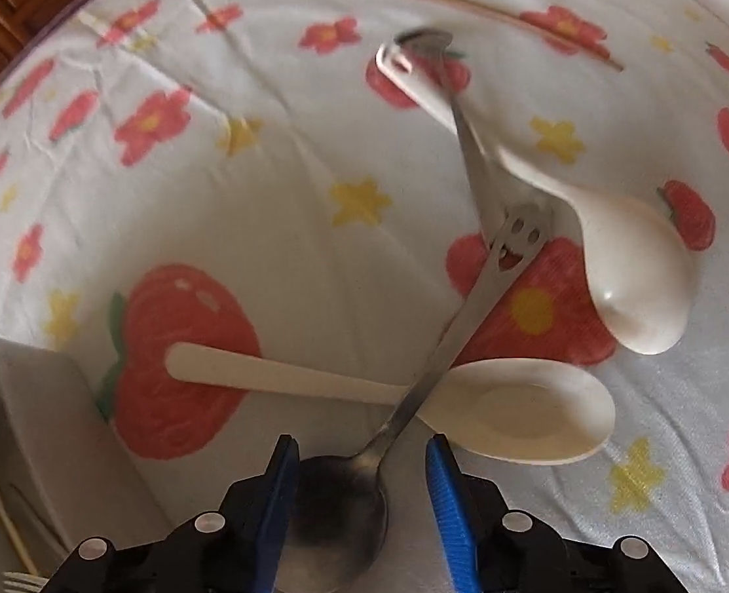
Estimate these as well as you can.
depth reading for the cream spoon located at (520, 407): 120 millimetres
additional distance the tabletop located at (245, 175) beyond the grey bin located at (35, 397): 59 millimetres
the metal spoon located at (336, 529) → the white ladle located at (625, 273) length: 125 millimetres
the smiley cut-out handle located at (517, 234) distance from lens: 142 millimetres
